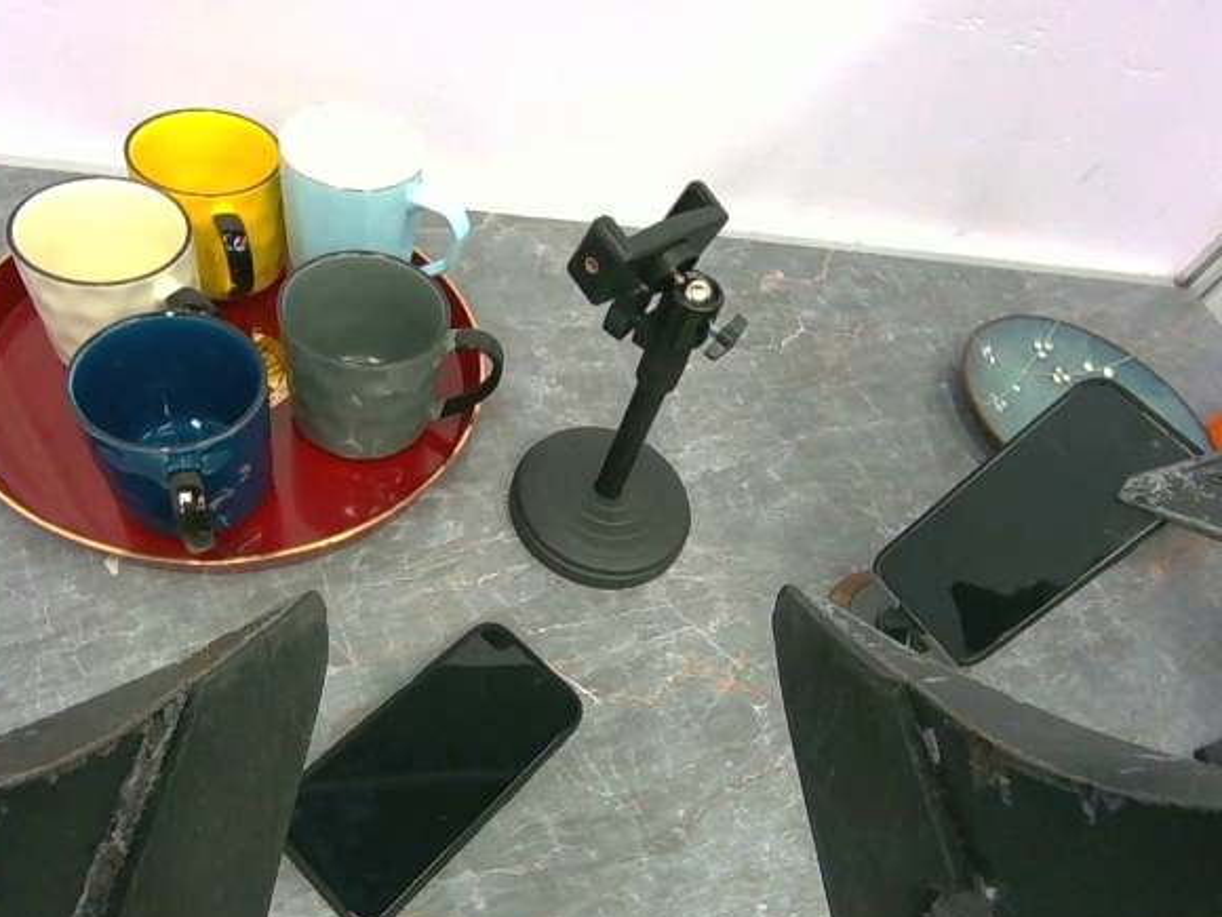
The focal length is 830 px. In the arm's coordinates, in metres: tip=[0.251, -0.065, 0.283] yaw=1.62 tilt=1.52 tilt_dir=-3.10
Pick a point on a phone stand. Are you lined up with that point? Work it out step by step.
Phone stand: at (601, 515)
Where the gripper would land if lowered vertically: (429, 915)
Offset right in the picture ≈ 0.080 m
Offset up in the picture ≈ 0.213 m
Picture right, in the arm's axes = (cos(yaw), sin(yaw)) = (cos(1.62), sin(1.62)) = (-0.049, 0.999)
Picture up, in the arm's axes = (-sin(yaw), cos(yaw)) = (-0.999, -0.049)
Move = offset right * picture right + offset up * picture up = 0.080 * (-0.049, 0.999) + 0.213 * (-0.999, -0.049) = (-0.217, 0.069) m
Goal = tip + move = (0.251, -0.065) + (-0.217, 0.069) = (0.034, 0.004) m
Distance to move = sqrt((-0.217)^2 + 0.069^2) = 0.228 m
Lined up (within 0.02 m)? 0.228 >= 0.02, so no
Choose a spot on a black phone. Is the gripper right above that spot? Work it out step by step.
Black phone: at (390, 802)
Where the gripper would land if lowered vertically: (429, 915)
Offset right in the picture ≈ -0.023 m
Offset up in the picture ≈ 0.045 m
Picture right, in the arm's axes = (cos(yaw), sin(yaw)) = (cos(1.62), sin(1.62)) = (-0.049, 0.999)
Picture up, in the arm's axes = (-sin(yaw), cos(yaw)) = (-0.999, -0.049)
Move = offset right * picture right + offset up * picture up = -0.023 * (-0.049, 0.999) + 0.045 * (-0.999, -0.049) = (-0.044, -0.025) m
Goal = tip + move = (0.251, -0.065) + (-0.044, -0.025) = (0.207, -0.090) m
Distance to move = sqrt((-0.044)^2 + (-0.025)^2) = 0.051 m
Lined up (within 0.02 m)? 0.051 >= 0.02, so no
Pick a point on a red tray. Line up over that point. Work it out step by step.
Red tray: at (15, 433)
Where the gripper would land if lowered vertically: (429, 915)
Offset right in the picture ≈ -0.250 m
Offset up in the picture ≈ 0.232 m
Picture right, in the arm's axes = (cos(yaw), sin(yaw)) = (cos(1.62), sin(1.62)) = (-0.049, 0.999)
Picture up, in the arm's axes = (-sin(yaw), cos(yaw)) = (-0.999, -0.049)
Move = offset right * picture right + offset up * picture up = -0.250 * (-0.049, 0.999) + 0.232 * (-0.999, -0.049) = (-0.220, -0.261) m
Goal = tip + move = (0.251, -0.065) + (-0.220, -0.261) = (0.031, -0.326) m
Distance to move = sqrt((-0.220)^2 + (-0.261)^2) = 0.341 m
Lined up already (within 0.02 m)? 0.341 >= 0.02, so no
